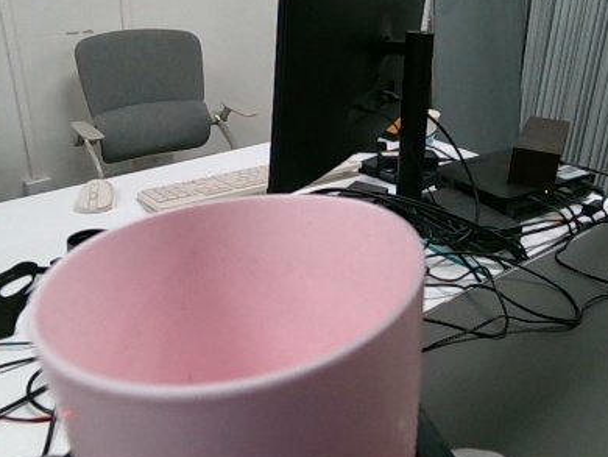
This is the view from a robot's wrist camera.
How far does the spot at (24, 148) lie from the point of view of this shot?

2.139 meters

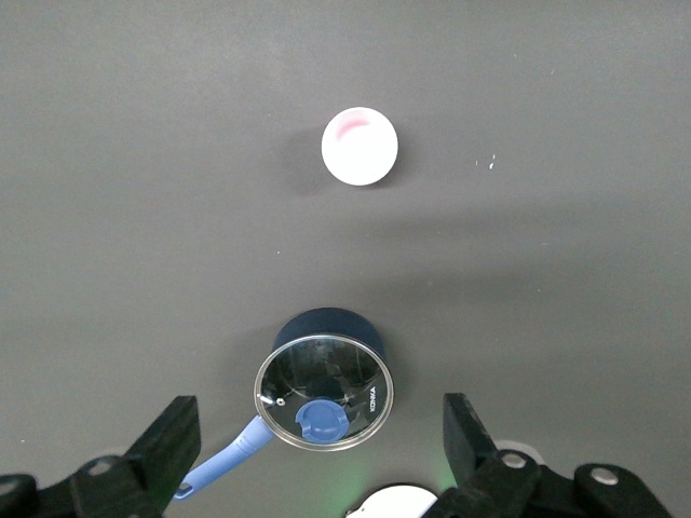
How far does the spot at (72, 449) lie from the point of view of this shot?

0.654 meters

